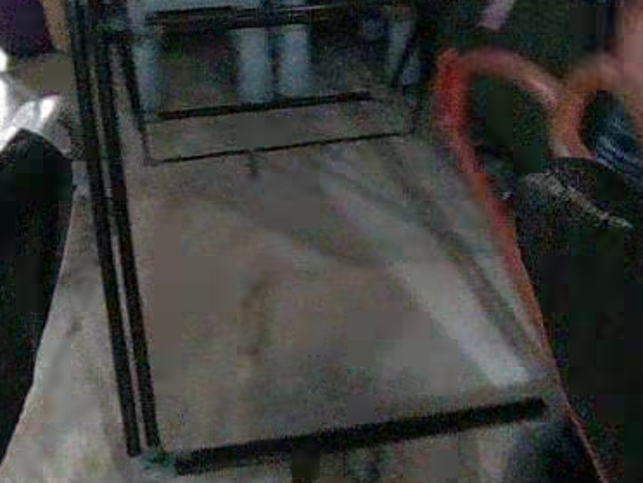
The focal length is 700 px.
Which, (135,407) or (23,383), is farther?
(135,407)

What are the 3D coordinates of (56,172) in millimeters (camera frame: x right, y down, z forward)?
(-36, -9, 91)

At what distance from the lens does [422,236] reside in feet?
3.627

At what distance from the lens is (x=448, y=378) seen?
0.940m

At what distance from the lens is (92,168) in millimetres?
651

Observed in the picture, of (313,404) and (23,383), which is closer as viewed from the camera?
(23,383)

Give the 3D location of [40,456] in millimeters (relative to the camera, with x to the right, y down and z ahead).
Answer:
(-340, 259, 835)

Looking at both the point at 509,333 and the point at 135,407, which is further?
the point at 509,333

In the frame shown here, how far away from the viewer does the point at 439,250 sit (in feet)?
3.570

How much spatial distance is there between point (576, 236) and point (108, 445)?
851 mm

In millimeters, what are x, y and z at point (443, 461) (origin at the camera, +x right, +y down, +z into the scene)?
(139, 254, 870)

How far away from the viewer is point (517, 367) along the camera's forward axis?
95.9cm

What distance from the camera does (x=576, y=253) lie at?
3.52 inches

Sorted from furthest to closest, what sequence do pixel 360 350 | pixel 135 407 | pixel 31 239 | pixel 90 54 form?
pixel 360 350 → pixel 135 407 → pixel 90 54 → pixel 31 239

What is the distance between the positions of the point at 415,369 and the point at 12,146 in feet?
2.922

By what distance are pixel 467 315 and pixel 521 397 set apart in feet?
0.420

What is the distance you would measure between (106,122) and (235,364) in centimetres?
41.0

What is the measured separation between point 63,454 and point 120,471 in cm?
7.5

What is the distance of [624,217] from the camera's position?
8.3 centimetres

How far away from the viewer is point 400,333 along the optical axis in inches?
38.58

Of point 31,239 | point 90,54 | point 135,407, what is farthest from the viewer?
point 135,407

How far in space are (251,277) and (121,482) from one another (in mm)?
335

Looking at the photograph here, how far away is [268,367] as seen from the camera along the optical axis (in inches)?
36.79
